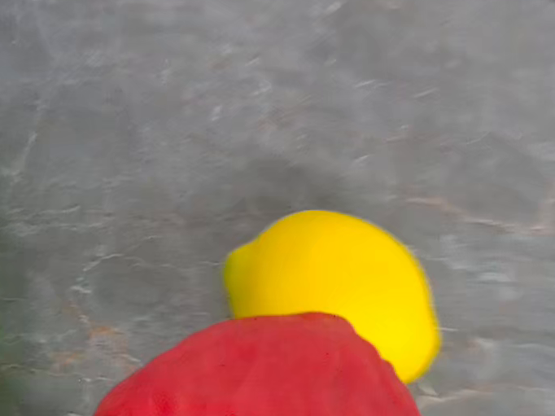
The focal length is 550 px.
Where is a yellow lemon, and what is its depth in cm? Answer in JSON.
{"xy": [320, 264], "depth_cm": 20.1}
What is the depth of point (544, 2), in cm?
36.3
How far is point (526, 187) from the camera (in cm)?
30.7
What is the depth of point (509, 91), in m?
0.329
